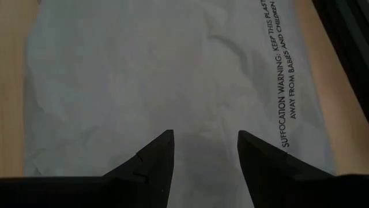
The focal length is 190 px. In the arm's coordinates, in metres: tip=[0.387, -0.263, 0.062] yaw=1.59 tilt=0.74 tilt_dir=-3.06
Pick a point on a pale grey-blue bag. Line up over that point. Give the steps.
Pale grey-blue bag: pixel (145, 76)
Where the gripper would land: (202, 153)
Error right in the image ≈ -0.059 m
Error up in the image ≈ 0.079 m
Image right, in the arm's axes = (cos(yaw), sin(yaw)) = (cos(1.59), sin(1.59)) = (-0.019, 1.000)
Image up, in the arm's axes = (-sin(yaw), cos(yaw)) = (-1.000, -0.019)
Move = error right · image right + error up · image up = -0.059 · (-0.019, 1.000) + 0.079 · (-1.000, -0.019) = (-0.078, -0.061) m
Target = tip + move = (0.387, -0.263) + (-0.078, -0.061) = (0.309, -0.324) m
Distance to move = √((-0.078)² + (-0.061)²) = 0.099 m
Lined up to begin with (within 0.02 m)? 0.099 ≥ 0.02, so no
